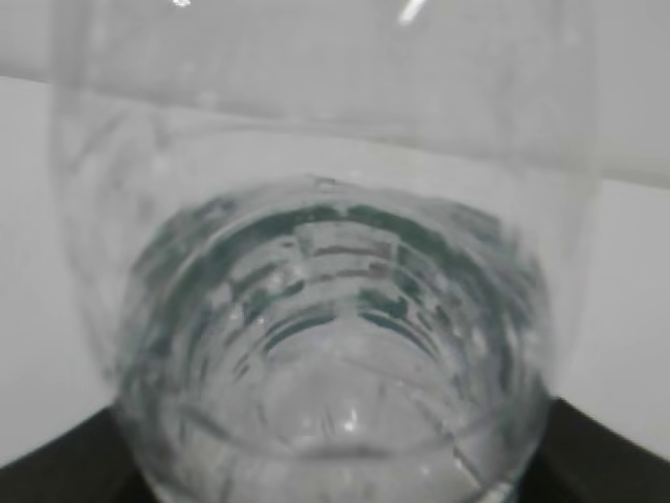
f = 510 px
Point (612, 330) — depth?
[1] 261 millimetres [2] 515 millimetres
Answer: [1] 261 millimetres
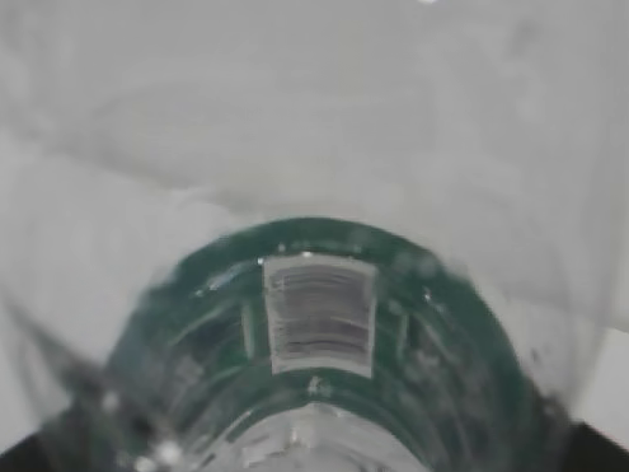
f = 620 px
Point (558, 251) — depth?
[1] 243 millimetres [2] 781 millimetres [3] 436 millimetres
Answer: [3] 436 millimetres
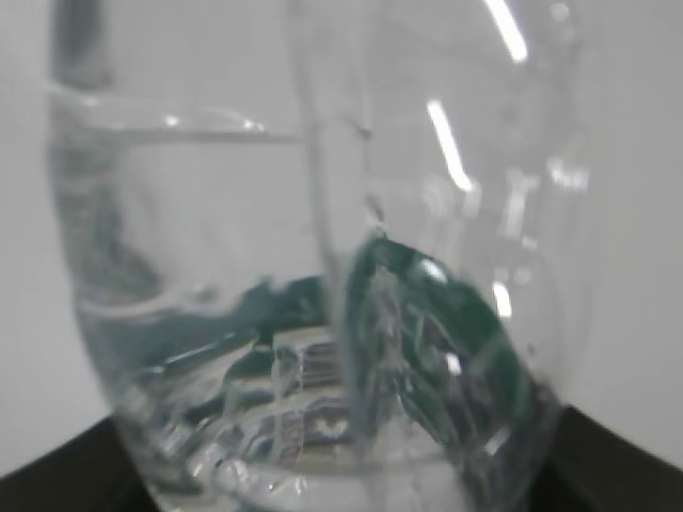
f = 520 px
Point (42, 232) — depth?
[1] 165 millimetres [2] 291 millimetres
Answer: [2] 291 millimetres
